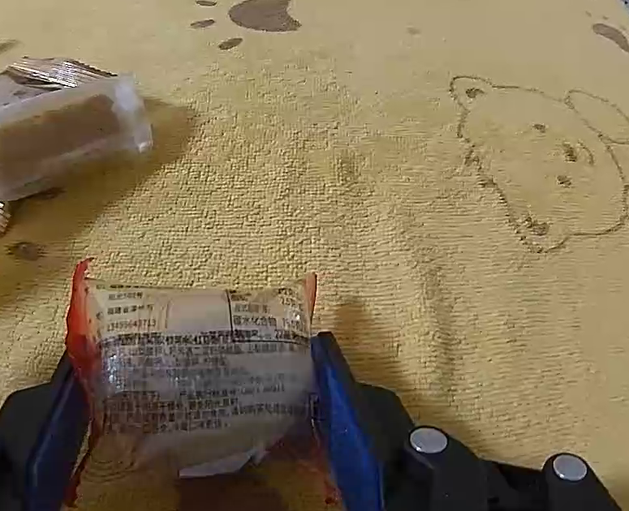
Camera distance of the spot at pixel [553, 96]? Give it in inches. Leave out the unit.
8.5
Report the depth value at the spot at pixel [437, 66]. Give it in inches. Leave out the unit.
8.7
Which is further off, the spot at pixel [19, 249] or the spot at pixel [190, 299]?
spot at pixel [19, 249]
What's the range from the camera to the spot at pixel [501, 284]? Give it in inches. Leave out the unit.
6.0
Measure the straight-line distance from the spot at pixel [19, 249] to the spot at pixel [437, 66]. Give it in inches. Leave out the unit.
7.7
How far are the spot at pixel [501, 284] and the spot at pixel [553, 96] from each other? Give it in inches. Leave out the unit.
4.8
Would you say the spot at pixel [276, 225] lies more than 13 inches from where the camera is? Write 1 for yes and 0 for no.
0
For this image, determine the depth of the spot at pixel [8, 455]. Give it in inches. Leave out the unit.
2.6
